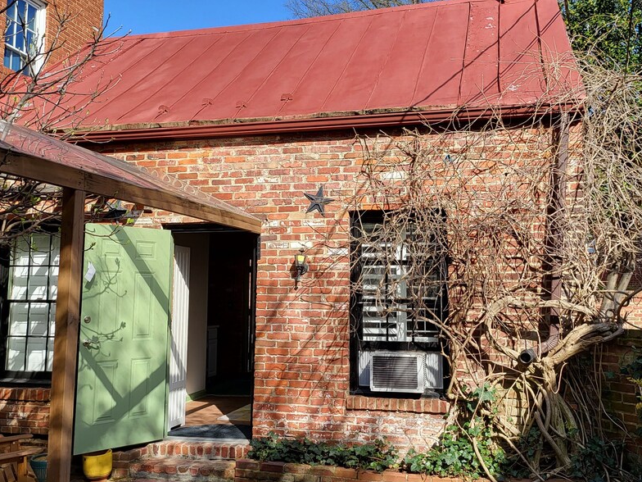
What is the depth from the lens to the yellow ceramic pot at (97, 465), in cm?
600.0
